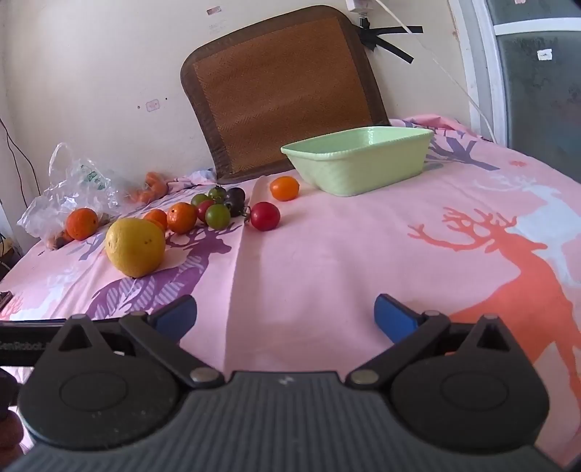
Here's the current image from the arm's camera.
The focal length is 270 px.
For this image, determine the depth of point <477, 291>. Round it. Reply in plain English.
Point <477, 291> appears at a camera distance of 0.14 meters.
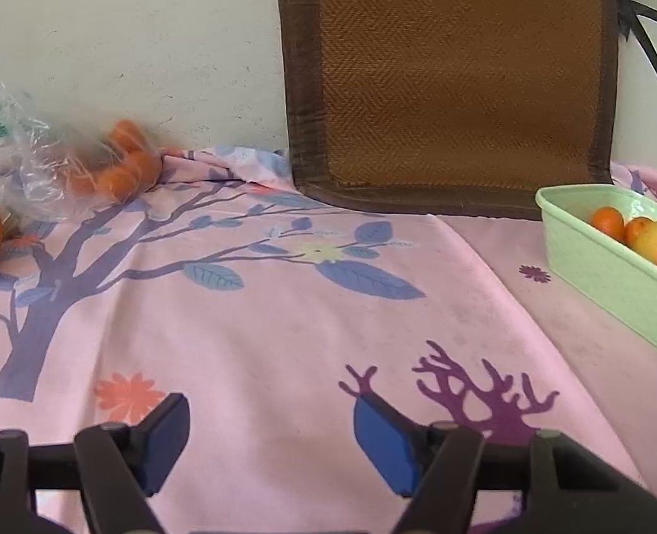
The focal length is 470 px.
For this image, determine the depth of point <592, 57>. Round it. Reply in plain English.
Point <592, 57> appears at a camera distance of 0.44 meters.
